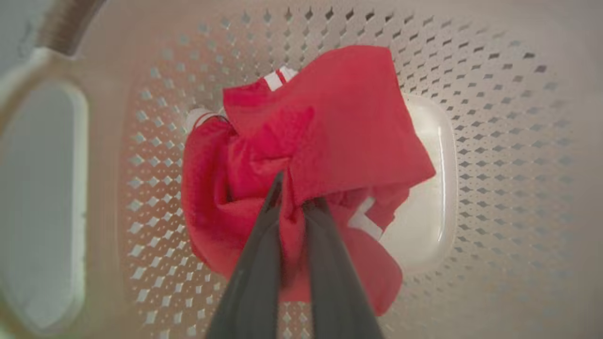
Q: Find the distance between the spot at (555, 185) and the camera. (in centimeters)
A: Approx. 15.7 cm.
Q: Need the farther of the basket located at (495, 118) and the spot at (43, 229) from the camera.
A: The spot at (43, 229).
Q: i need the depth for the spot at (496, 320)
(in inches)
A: Approx. 6.5 in.
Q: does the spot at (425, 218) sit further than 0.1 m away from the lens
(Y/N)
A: Y.
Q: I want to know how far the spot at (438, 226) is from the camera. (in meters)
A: Approx. 0.254 m.
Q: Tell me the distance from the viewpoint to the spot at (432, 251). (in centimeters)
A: Approx. 25.2 cm.
